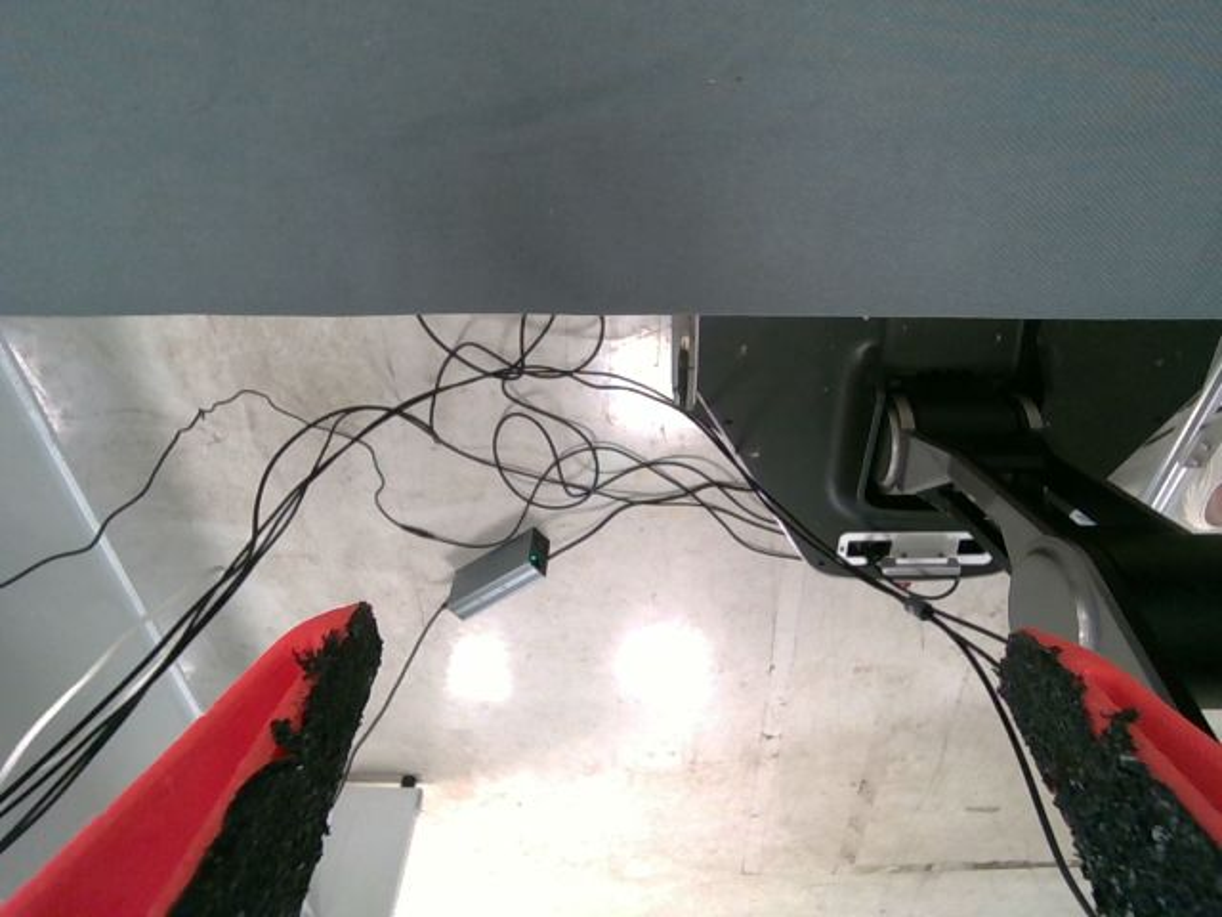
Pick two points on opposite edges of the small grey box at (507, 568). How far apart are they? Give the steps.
Physical size ~ 22.1 cm
Endpoints: (447, 603), (549, 545)
Apparent size = sqrt((549 - 447)**2 + (603 - 545)**2) = 117 px
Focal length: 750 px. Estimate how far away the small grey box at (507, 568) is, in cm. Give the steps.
Distance = focal length * physical size / apparent size = 750 * 22.1 / 117 = 141.7 cm
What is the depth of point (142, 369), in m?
1.24
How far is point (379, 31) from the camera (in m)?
0.18
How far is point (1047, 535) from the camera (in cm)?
56.0
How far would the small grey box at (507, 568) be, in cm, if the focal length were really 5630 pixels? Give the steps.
Distance = focal length * physical size / apparent size = 5630 * 22.1 / 117 = 1063.4 cm
